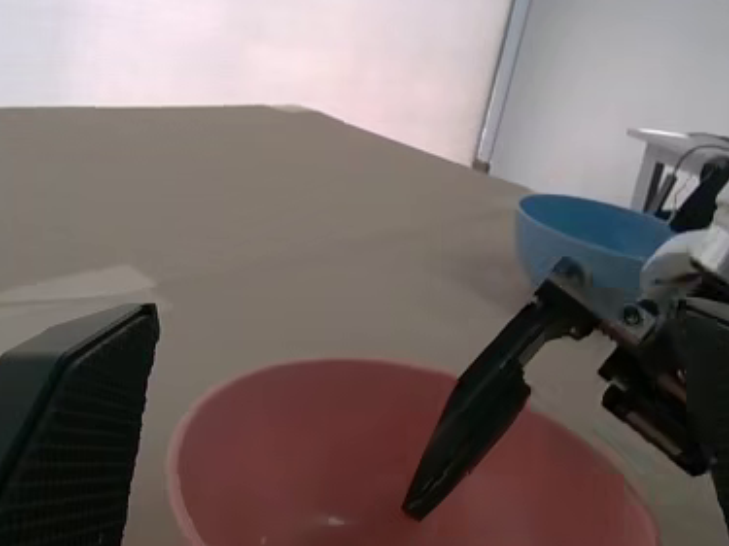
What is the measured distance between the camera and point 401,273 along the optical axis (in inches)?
20.23

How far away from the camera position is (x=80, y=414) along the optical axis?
0.074 m

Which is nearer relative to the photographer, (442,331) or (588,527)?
(588,527)

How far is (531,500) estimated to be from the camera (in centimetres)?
24.0

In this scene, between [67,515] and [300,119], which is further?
[300,119]

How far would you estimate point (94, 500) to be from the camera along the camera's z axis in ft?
0.254

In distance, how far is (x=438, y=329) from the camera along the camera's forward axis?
43.7 centimetres

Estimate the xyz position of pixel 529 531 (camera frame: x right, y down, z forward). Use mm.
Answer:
(50, 79, 238)

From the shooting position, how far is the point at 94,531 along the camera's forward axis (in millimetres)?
78

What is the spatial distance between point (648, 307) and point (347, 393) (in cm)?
10.4

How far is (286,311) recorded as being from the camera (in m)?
0.424

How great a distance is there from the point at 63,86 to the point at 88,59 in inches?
1.78

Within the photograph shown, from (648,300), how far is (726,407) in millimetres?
130

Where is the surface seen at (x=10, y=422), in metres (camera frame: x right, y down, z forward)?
(-0.031, 0.013, 0.066)

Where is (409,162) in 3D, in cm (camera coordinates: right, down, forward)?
(4.5, -11.3, 78.5)

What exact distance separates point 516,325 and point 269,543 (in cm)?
10.1

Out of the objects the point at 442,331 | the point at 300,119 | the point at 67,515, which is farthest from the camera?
the point at 300,119

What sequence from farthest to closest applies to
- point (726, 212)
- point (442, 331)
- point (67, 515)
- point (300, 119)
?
point (300, 119) → point (442, 331) → point (726, 212) → point (67, 515)

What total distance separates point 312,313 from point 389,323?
0.145ft

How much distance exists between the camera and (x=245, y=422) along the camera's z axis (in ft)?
0.794

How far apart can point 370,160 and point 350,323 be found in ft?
1.213

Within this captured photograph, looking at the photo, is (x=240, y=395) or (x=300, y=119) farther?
(x=300, y=119)

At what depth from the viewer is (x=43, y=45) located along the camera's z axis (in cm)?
86.1
